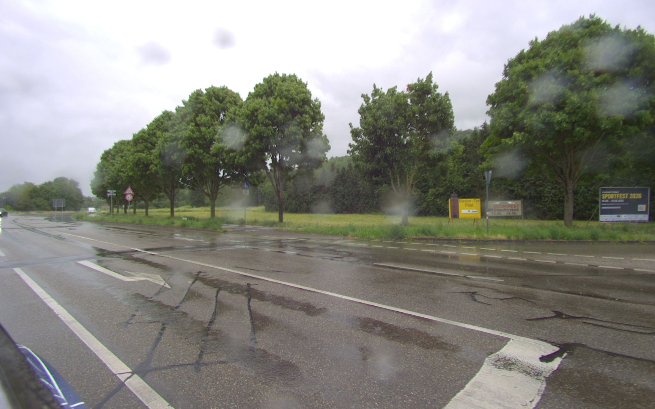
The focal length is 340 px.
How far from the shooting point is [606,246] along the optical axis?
14.6m

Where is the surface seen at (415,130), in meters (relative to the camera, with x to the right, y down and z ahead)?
(5.70, -4.66, 22.28)

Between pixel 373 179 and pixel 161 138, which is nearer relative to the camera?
pixel 373 179

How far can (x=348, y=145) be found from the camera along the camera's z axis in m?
21.7

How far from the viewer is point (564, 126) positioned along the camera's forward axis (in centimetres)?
1708

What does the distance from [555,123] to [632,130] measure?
327cm

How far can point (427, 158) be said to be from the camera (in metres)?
22.2

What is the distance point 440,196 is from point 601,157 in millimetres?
24594

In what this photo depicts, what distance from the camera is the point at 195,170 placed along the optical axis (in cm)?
3443

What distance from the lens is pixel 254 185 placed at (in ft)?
109

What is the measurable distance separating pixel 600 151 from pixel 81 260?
2700 centimetres

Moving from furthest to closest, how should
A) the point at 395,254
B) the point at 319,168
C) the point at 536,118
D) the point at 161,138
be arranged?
the point at 161,138, the point at 319,168, the point at 536,118, the point at 395,254

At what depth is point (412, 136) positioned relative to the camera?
20179 mm

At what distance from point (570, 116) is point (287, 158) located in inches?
645

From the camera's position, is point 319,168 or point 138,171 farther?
point 138,171

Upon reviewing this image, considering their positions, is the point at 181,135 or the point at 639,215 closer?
the point at 639,215

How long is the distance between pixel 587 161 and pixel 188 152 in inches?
1081

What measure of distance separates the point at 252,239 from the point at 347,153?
973 centimetres

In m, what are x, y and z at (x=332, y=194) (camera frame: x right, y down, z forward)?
(0.93, -1.81, 62.43)

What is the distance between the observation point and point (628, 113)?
55.4 ft

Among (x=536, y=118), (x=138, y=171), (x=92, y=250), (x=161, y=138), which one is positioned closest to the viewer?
(x=92, y=250)

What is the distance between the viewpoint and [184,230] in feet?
75.3

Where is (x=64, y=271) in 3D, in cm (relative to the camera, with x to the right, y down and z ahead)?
(-604, 149, 779)
